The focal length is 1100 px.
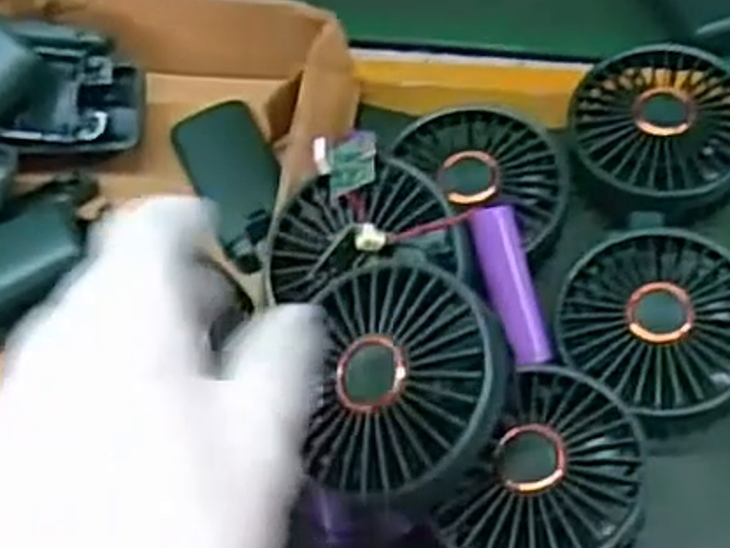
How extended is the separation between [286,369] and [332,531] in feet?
0.540

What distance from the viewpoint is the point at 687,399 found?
16.95 inches

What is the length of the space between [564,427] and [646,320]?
66mm

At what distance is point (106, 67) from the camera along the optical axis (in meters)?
0.555

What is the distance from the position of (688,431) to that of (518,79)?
8.67 inches

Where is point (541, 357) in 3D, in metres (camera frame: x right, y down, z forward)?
(0.072, 0.034, 0.439)

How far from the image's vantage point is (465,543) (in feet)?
1.279

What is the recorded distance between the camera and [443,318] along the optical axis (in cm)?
38.6

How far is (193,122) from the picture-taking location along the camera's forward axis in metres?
0.576

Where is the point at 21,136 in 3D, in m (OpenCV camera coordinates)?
(-0.163, -0.066, 0.553)

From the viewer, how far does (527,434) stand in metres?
0.405

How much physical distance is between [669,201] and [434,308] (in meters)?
0.159

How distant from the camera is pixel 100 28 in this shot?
574 millimetres

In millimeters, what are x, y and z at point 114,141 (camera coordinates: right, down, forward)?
(-121, -65, 562)

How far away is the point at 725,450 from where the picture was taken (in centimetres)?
46.6

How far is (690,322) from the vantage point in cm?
44.4

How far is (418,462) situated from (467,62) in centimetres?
29.5

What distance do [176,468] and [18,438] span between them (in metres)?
0.044
